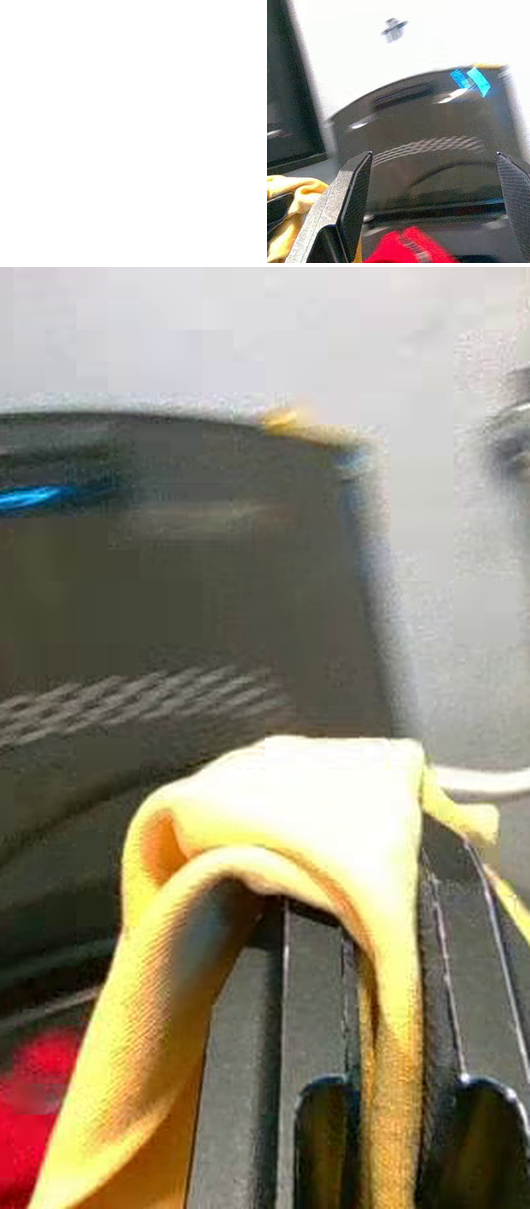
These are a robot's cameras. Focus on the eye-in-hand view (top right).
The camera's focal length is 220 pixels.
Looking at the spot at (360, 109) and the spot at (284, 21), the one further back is the spot at (284, 21).
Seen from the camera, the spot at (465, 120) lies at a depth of 398 millimeters.
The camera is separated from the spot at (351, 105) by 476 millimeters.
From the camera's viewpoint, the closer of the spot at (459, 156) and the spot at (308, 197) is the spot at (308, 197).
